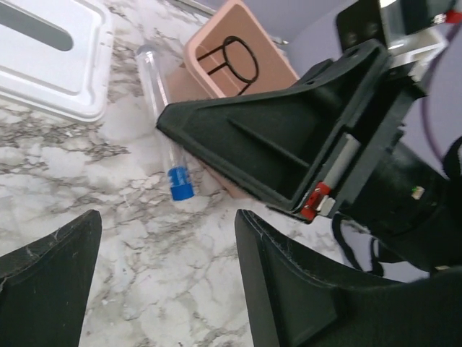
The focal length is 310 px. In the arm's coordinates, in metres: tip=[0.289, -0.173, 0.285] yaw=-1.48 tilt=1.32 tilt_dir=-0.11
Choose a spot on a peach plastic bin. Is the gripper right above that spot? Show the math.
Peach plastic bin: at (195, 84)
Spot straight below the gripper: (30, 266)
Offset right in the picture: about 0.135 m
Offset up in the picture: about 0.228 m
Picture right, in the arm's axes = (cos(yaw), sin(yaw)) = (cos(-1.48), sin(-1.48)) = (0.091, -0.996)
Picture up, in the arm's axes = (-sin(yaw), cos(yaw)) = (0.996, 0.091)
Move = offset right * picture right + offset up * picture up = 0.135 * (0.091, -0.996) + 0.228 * (0.996, 0.091) = (0.239, -0.114) m
Target = tip + move = (0.289, -0.173) + (0.239, -0.114) = (0.528, -0.287) m
Length of the move = sqrt(0.239^2 + (-0.114)^2) = 0.265 m
Lined up (within 0.02 m)? 0.265 >= 0.02, so no
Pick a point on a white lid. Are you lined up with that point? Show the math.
White lid: at (21, 48)
Spot straight below the gripper: (30, 266)
Offset right in the picture: about -0.061 m
Offset up in the picture: about 0.262 m
Picture right, in the arm's axes = (cos(yaw), sin(yaw)) = (cos(-1.48), sin(-1.48)) = (0.091, -0.996)
Picture up, in the arm's axes = (-sin(yaw), cos(yaw)) = (0.996, 0.091)
Move = offset right * picture right + offset up * picture up = -0.061 * (0.091, -0.996) + 0.262 * (0.996, 0.091) = (0.255, 0.085) m
Target = tip + move = (0.289, -0.173) + (0.255, 0.085) = (0.544, -0.088) m
Length of the move = sqrt(0.255^2 + 0.085^2) = 0.269 m
Lined up (within 0.02 m)? 0.269 >= 0.02, so no
